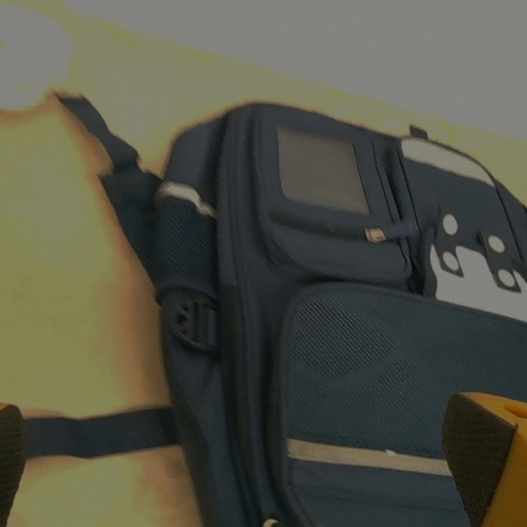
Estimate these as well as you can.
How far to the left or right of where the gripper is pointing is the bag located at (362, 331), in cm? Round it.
The lateral move that lines the hand up with the bag located at (362, 331) is 8 centimeters to the right.

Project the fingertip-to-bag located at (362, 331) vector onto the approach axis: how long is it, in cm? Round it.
In the gripper's forward direction, the gap from the tips to the bag located at (362, 331) measures 15 centimeters.

